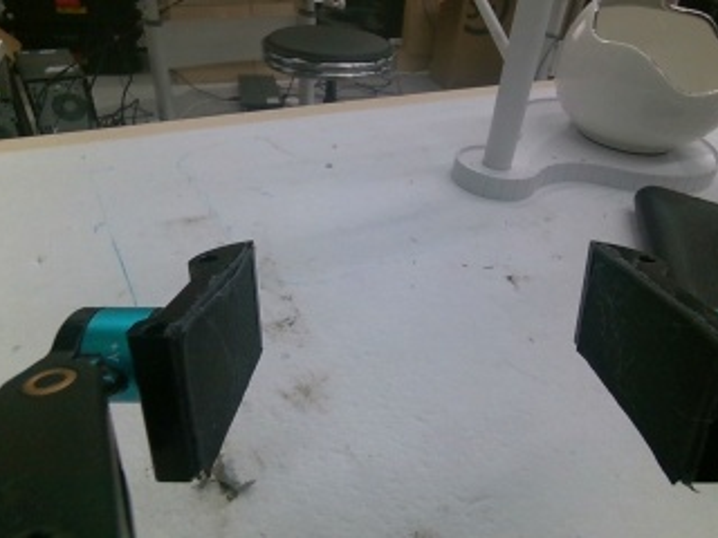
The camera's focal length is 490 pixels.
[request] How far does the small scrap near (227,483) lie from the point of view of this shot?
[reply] about 6.2 inches
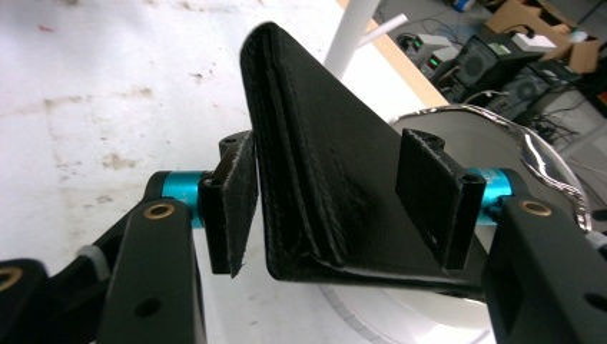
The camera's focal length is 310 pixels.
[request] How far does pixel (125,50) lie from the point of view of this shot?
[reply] about 11.4 inches
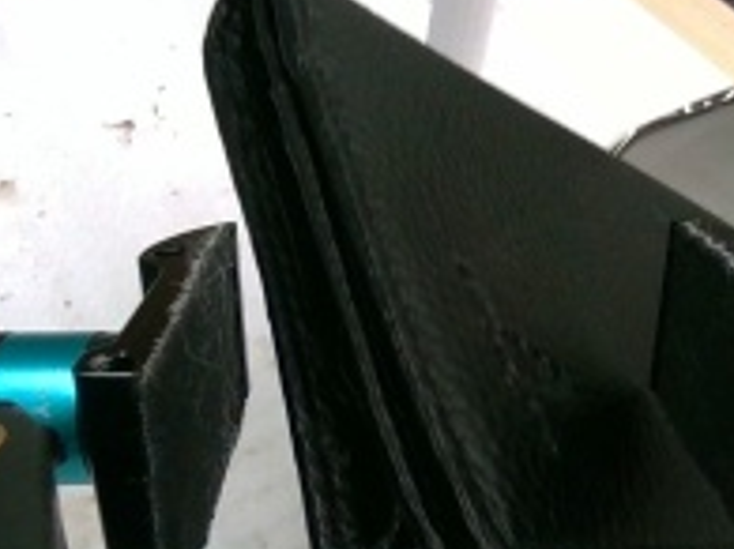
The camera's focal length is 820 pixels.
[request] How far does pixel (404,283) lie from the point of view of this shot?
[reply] about 4.2 inches
